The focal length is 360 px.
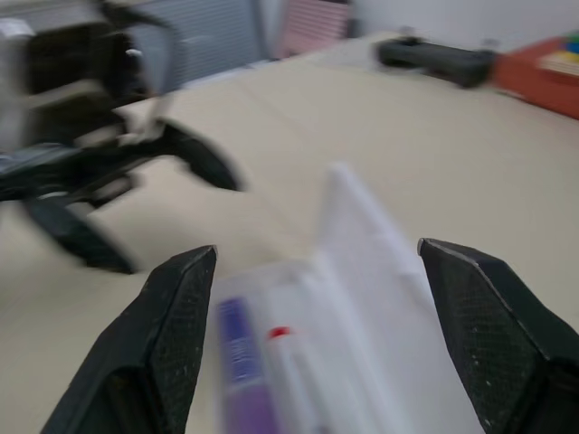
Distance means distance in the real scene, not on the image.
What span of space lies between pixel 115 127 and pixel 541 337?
0.22 meters

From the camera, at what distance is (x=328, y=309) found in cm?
26.0

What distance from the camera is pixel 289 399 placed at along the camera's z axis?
0.702ft

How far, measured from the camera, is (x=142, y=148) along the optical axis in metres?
0.22

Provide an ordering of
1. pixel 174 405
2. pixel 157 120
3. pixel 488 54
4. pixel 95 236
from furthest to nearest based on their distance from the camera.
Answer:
pixel 488 54
pixel 157 120
pixel 95 236
pixel 174 405

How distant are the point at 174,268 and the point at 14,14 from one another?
151 millimetres

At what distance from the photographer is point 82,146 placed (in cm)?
19.7

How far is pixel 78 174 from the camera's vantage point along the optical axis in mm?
200

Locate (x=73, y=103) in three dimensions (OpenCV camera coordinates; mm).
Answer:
(-108, -58, 179)

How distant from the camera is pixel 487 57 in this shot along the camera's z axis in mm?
526

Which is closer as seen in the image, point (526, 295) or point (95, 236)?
point (526, 295)

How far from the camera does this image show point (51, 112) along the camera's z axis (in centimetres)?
17.6

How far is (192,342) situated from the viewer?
76 mm

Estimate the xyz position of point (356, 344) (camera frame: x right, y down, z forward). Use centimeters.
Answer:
(4.9, 8.6, 23.7)

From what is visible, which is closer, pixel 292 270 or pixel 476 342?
pixel 476 342

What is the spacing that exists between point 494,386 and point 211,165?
7.42 inches

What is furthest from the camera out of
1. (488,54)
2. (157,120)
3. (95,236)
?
(488,54)

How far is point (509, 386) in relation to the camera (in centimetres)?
6.2

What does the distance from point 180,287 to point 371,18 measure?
942mm

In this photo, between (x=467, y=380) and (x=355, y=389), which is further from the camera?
(x=355, y=389)

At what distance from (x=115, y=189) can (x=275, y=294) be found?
0.14 m

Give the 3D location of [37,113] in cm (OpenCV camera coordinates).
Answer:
(-12.2, -5.1, 17.3)

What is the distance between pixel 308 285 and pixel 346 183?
9.9cm
